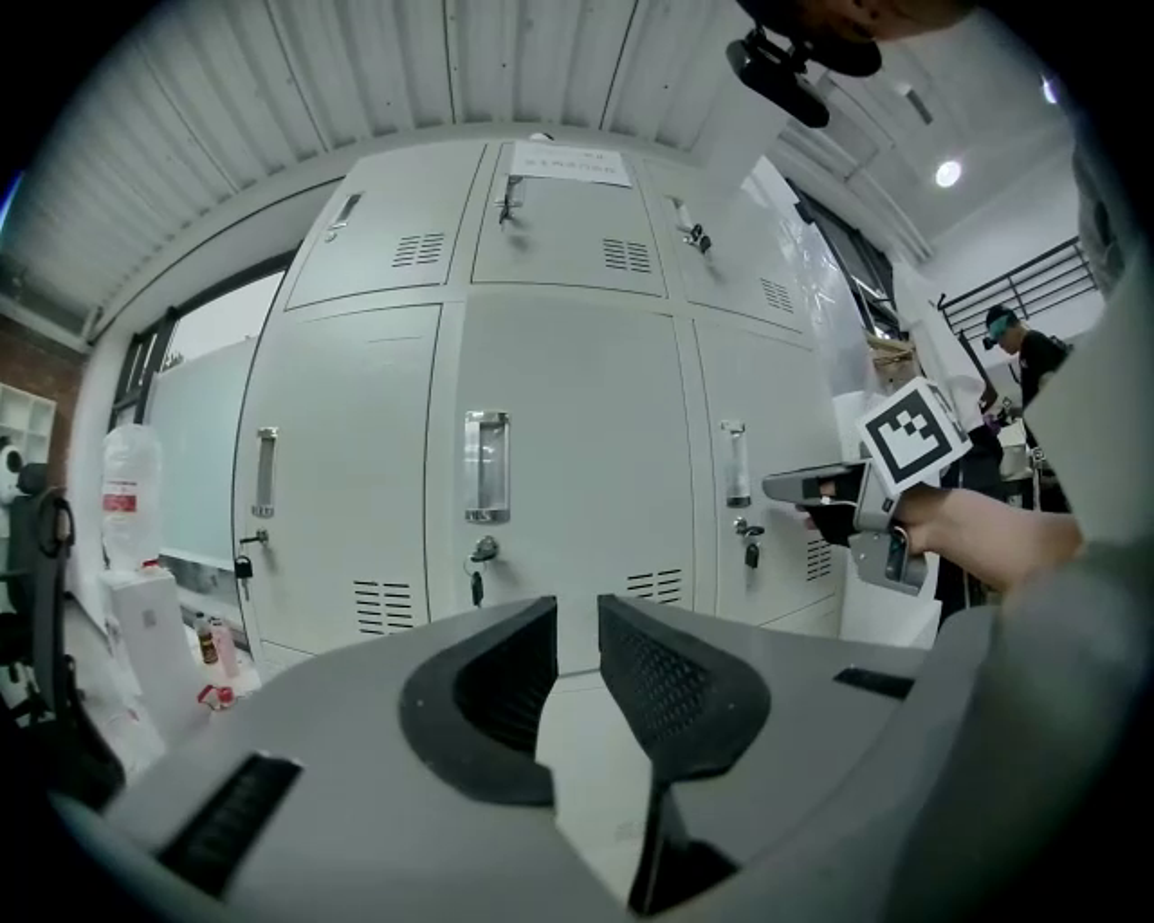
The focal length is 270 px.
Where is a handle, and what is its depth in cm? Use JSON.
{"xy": [487, 428], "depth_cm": 26.6}
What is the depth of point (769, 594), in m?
0.31
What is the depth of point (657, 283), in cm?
33.4
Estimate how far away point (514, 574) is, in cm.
25.7
